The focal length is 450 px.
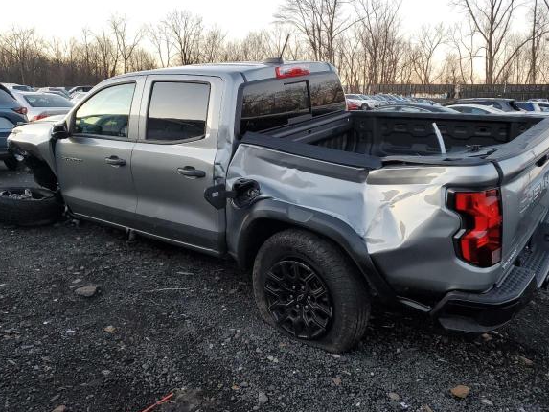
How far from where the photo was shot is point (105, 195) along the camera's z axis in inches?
169

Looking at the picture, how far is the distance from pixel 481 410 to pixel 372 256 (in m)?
1.02

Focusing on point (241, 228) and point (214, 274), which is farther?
point (214, 274)

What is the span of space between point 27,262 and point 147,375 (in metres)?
2.34

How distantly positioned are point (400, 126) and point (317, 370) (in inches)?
101

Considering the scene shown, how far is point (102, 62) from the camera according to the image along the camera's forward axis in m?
64.4

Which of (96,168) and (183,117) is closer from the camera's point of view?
(183,117)

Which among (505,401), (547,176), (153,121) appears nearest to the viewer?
(505,401)

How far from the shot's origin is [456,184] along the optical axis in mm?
2204

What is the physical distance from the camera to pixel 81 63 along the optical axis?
64787 millimetres

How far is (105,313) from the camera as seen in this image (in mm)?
3472

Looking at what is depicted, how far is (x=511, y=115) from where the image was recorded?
12.7 ft

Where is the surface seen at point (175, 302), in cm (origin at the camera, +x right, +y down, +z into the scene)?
(-80, 78, 365)

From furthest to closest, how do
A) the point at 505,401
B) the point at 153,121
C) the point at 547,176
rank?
the point at 153,121 → the point at 547,176 → the point at 505,401

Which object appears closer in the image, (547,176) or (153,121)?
(547,176)

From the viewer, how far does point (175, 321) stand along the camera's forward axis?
3.37 metres

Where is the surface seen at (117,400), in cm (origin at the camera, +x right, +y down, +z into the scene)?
(-89, 110, 255)

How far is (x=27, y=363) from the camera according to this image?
112 inches

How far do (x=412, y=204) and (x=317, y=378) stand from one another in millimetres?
1210

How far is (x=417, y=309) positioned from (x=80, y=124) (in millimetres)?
3648

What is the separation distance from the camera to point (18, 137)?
5.35m

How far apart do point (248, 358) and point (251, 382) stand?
235mm

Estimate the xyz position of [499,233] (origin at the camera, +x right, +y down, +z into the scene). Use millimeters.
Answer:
(1164, 141, 2313)
